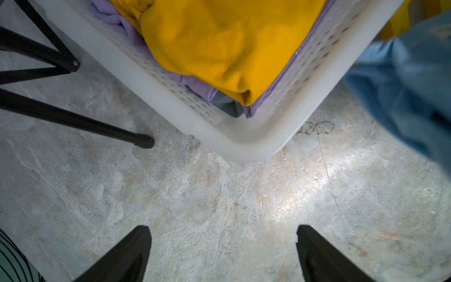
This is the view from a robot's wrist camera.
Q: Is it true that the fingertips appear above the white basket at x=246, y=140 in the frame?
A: no
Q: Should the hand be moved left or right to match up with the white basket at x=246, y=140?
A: right
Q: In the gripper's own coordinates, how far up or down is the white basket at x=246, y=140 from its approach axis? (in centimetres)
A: 3.5 centimetres up
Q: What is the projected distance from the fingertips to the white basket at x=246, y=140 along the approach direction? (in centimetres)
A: 4.5 centimetres
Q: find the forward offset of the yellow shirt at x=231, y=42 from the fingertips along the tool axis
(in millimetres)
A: 70 millimetres
